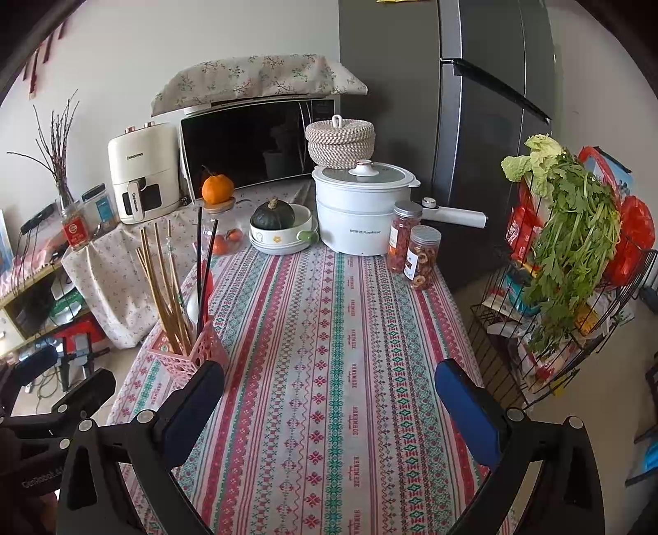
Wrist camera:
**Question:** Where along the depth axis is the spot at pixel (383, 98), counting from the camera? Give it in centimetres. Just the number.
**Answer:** 63.8

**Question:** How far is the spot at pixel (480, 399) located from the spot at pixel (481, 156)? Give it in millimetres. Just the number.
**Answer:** 755

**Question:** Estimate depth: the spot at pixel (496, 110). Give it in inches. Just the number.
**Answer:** 19.0

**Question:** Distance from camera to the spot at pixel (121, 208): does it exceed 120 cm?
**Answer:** No

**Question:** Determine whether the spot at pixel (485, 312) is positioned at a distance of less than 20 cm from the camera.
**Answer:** No

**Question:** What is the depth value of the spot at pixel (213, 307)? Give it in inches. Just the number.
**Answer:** 17.9

